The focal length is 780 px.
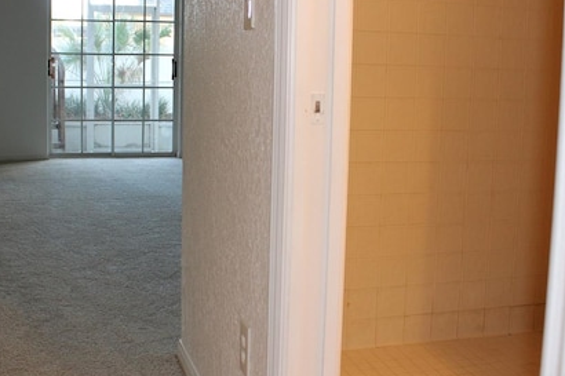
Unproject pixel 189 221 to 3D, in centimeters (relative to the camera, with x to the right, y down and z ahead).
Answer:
(-30, 11, 248)

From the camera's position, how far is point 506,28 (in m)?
2.78

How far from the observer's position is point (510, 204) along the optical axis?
9.52 feet

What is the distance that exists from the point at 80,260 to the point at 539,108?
2.29m

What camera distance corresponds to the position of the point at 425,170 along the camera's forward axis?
9.06ft

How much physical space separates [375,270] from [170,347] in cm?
77

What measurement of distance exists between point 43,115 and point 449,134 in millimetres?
6160

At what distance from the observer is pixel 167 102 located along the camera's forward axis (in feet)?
27.6

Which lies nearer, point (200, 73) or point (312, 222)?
point (312, 222)

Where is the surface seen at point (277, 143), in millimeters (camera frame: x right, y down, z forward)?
(-10, -89, 1561)

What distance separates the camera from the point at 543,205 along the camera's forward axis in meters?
2.94

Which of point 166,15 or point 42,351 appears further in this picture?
point 166,15

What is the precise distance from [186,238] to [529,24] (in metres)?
1.45

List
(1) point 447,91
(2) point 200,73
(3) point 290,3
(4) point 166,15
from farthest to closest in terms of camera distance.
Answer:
1. (4) point 166,15
2. (1) point 447,91
3. (2) point 200,73
4. (3) point 290,3

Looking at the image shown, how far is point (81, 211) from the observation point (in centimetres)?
518

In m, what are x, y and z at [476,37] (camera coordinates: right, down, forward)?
(0.68, -0.53, 2.74)

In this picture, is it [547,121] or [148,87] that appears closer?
[547,121]

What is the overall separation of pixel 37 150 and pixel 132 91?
3.87 feet

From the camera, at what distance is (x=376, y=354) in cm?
273

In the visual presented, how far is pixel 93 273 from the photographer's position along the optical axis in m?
3.65

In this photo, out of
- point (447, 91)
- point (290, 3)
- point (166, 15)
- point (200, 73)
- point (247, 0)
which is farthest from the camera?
point (166, 15)

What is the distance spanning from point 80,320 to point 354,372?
110cm

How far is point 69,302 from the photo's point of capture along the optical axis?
10.5 ft
